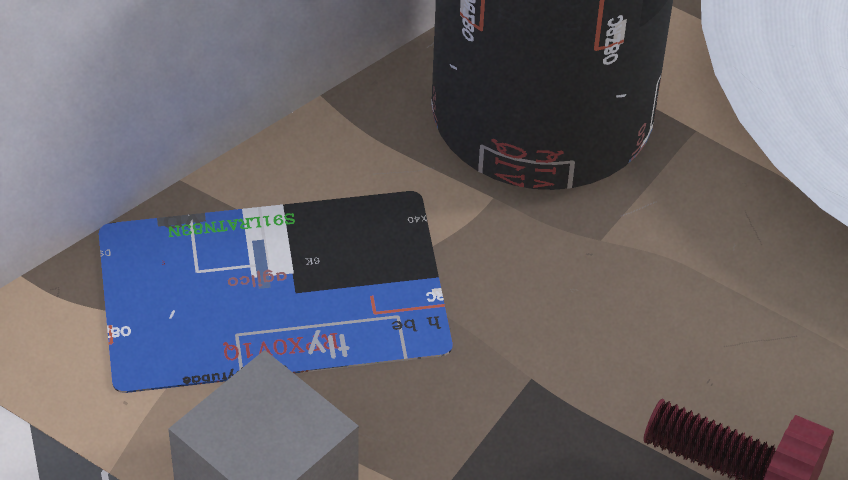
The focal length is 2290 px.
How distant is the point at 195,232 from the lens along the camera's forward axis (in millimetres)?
600

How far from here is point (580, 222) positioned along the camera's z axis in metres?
0.61

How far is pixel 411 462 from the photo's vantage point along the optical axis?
0.56m

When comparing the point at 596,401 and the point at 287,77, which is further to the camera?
the point at 287,77

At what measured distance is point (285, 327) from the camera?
1.907ft

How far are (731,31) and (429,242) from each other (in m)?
0.10

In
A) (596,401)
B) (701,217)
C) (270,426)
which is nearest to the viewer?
(270,426)

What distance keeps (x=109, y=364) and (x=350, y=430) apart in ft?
0.26

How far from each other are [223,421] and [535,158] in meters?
0.12

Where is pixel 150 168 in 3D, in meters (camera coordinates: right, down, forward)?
(-0.072, -0.019, 0.599)

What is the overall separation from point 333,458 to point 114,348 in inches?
3.10

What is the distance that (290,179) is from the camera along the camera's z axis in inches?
24.12

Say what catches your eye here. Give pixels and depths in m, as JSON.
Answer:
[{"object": "bolt", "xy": [737, 450], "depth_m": 0.540}]

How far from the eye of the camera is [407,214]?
605 millimetres

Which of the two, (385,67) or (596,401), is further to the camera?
(385,67)

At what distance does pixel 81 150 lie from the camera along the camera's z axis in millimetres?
574

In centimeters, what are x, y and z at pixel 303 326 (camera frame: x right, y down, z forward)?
(-3.1, 2.2, 58.2)

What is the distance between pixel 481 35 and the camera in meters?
0.57
